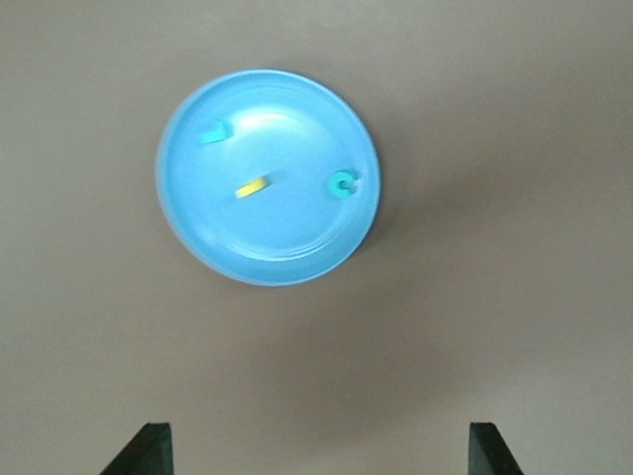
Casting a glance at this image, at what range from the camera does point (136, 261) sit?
0.514 meters

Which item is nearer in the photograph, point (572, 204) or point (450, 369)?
point (572, 204)

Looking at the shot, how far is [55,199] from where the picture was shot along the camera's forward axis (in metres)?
0.499

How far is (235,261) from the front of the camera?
1.610 feet

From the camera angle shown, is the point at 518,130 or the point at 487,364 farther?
the point at 487,364

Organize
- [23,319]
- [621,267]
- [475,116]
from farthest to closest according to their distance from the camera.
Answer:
1. [23,319]
2. [621,267]
3. [475,116]

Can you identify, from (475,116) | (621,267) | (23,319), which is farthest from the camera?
(23,319)

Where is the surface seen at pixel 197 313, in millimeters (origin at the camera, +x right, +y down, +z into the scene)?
(-121, 78, 528)

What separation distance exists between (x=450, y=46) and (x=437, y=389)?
0.351 m

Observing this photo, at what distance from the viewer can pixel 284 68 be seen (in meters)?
0.446

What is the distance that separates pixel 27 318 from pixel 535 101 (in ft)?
1.796

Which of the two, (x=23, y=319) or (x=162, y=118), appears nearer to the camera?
(x=162, y=118)

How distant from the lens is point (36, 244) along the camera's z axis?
0.515 m

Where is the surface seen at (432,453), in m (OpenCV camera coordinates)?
(0.134, 0.249, 0.567)

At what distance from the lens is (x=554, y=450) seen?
1.823 feet

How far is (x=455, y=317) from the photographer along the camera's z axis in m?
0.511

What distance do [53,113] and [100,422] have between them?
1.107 feet

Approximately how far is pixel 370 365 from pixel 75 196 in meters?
0.338

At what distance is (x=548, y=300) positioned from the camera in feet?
1.636

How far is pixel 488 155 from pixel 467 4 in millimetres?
131

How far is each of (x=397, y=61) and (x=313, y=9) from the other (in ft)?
0.276

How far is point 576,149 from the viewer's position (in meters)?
0.451

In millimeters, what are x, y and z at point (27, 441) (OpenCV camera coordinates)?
(-329, 234, 594)
